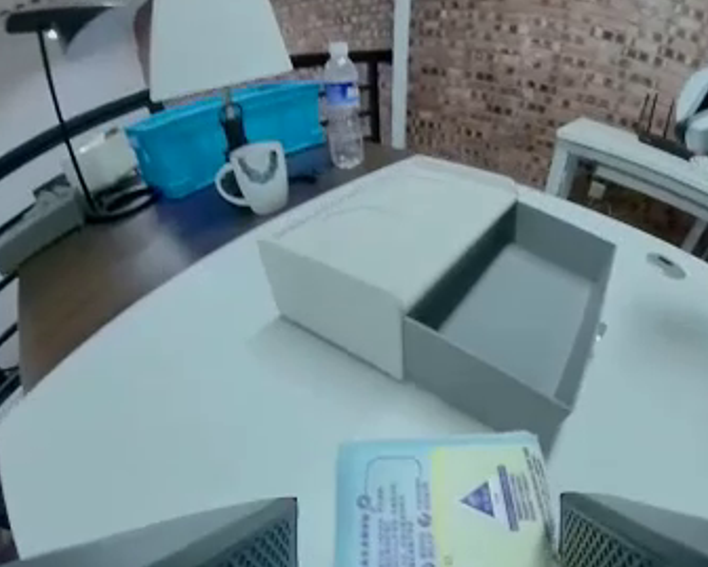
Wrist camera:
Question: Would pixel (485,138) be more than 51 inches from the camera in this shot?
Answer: Yes

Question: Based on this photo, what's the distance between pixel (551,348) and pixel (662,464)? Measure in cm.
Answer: Roughly 13.5 centimetres.

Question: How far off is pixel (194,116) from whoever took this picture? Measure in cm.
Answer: Around 57.7 centimetres.

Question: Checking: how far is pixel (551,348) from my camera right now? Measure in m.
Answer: The camera is 0.240 metres from pixel (551,348).

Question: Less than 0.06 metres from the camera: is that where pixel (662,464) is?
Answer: No

